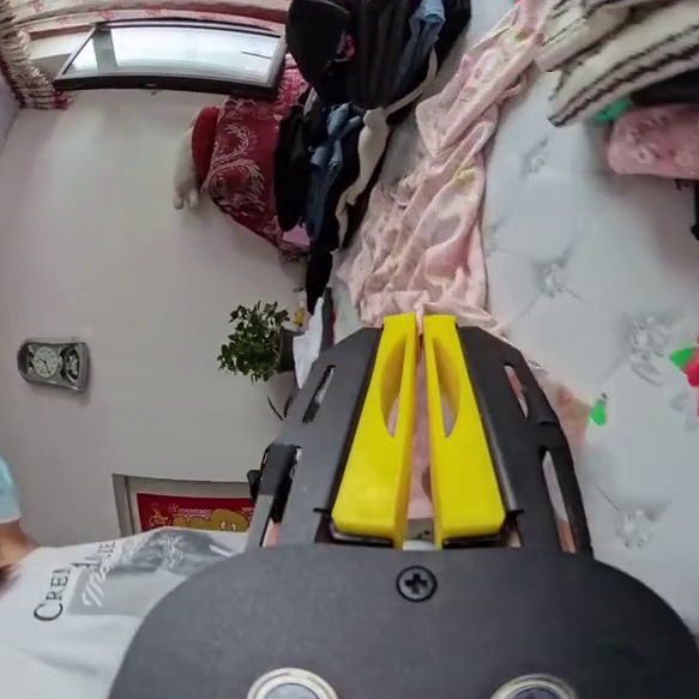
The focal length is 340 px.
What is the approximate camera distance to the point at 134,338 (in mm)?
1723

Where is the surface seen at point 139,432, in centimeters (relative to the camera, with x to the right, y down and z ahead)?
(-121.0, 47.9, 173.3)

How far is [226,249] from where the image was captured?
1864mm

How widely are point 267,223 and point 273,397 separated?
38.18 inches

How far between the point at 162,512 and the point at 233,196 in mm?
1849

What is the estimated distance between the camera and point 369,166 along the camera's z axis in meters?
0.85

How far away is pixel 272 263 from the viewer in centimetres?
194.4

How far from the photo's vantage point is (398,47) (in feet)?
1.67

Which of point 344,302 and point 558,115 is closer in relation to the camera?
point 558,115

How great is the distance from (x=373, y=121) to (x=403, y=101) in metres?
0.19

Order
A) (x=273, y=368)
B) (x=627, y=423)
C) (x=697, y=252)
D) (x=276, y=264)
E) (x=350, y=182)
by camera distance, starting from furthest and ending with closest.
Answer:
(x=276, y=264) > (x=273, y=368) > (x=350, y=182) > (x=627, y=423) > (x=697, y=252)

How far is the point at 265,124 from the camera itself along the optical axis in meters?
1.47

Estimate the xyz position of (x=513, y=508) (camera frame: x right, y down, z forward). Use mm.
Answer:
(32, 33, 58)

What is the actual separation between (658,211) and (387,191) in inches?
27.48

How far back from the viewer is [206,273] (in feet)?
6.03

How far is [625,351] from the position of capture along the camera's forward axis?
0.20 metres

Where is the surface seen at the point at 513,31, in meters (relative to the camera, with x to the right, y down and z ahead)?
(0.204, -0.429, 0.288)

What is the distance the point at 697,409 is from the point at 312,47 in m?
0.84

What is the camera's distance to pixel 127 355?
5.618 feet

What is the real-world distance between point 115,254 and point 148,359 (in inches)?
24.59

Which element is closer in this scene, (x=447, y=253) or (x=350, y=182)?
(x=447, y=253)

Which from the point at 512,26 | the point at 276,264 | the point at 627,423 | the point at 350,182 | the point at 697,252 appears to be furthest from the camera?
the point at 276,264

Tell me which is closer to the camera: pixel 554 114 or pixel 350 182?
pixel 554 114
